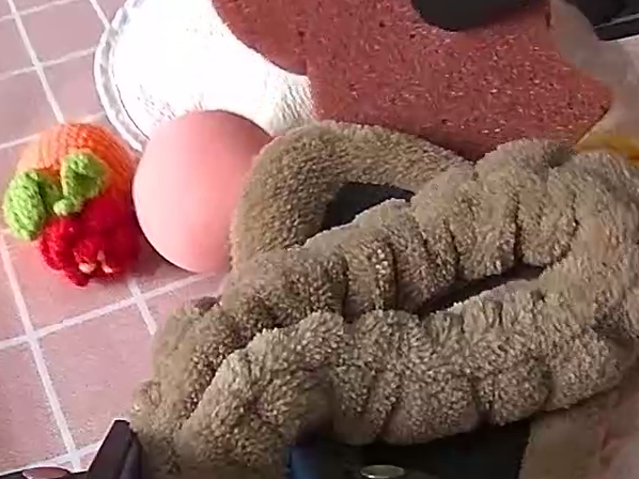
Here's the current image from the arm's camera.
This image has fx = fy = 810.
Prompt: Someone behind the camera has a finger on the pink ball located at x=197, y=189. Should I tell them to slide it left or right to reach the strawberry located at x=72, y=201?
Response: left

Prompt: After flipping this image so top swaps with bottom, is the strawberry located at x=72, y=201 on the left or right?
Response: left

